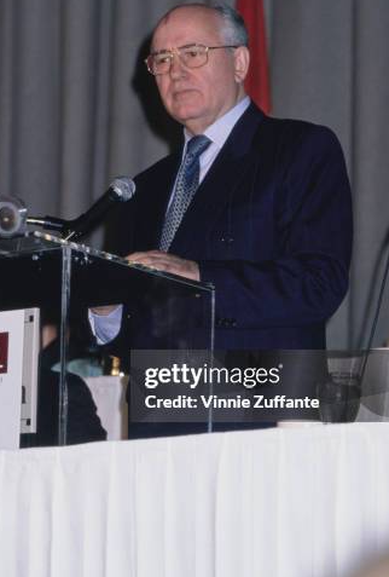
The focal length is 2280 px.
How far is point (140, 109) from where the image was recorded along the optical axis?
1125 centimetres

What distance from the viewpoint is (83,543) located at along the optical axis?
3.96 metres

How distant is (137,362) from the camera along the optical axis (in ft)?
16.6

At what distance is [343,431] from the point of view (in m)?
3.57

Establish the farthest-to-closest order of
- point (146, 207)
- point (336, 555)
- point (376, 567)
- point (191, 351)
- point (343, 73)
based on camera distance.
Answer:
point (343, 73) → point (146, 207) → point (191, 351) → point (336, 555) → point (376, 567)

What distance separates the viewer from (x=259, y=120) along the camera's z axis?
606 centimetres

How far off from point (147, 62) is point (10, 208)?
190 cm

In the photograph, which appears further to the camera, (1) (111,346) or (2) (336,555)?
(1) (111,346)

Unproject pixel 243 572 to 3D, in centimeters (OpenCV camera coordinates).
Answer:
(8, 45, 363)

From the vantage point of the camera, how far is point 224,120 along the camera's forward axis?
612cm

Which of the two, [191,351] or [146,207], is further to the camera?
[146,207]

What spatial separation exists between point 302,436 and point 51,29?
319 inches

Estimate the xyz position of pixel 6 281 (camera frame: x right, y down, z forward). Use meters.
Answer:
(-0.39, -0.01, 4.68)

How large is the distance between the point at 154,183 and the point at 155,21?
197 inches

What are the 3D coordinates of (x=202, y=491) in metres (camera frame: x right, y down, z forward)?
(0.01, 0.33, 3.76)

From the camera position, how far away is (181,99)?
609 cm

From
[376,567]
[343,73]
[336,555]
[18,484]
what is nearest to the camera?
[376,567]

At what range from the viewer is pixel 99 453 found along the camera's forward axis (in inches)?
156

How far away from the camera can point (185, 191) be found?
589cm

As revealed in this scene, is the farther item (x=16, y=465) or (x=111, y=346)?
(x=111, y=346)

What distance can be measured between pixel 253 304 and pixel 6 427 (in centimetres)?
91

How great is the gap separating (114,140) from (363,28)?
1.35m

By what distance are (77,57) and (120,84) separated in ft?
0.82
